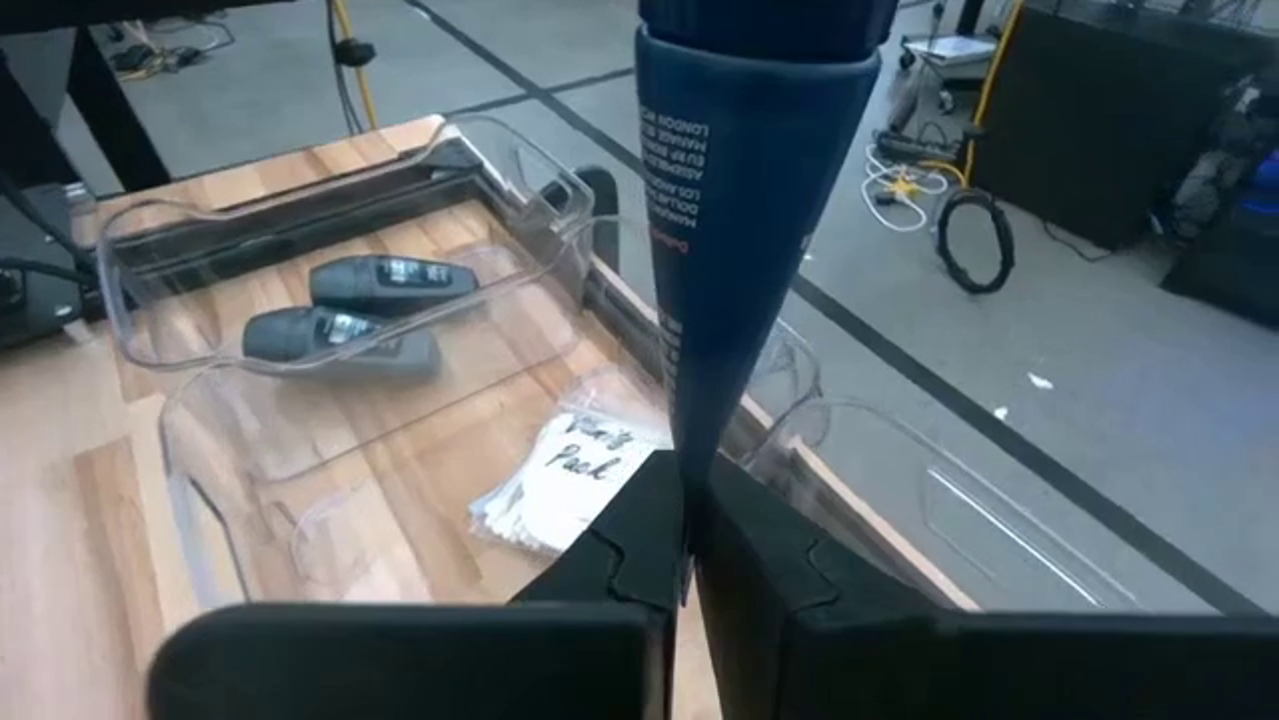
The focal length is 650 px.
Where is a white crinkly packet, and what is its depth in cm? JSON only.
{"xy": [564, 471], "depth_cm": 33.7}
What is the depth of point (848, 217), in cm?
216.2
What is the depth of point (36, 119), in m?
0.687
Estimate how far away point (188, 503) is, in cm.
24.5
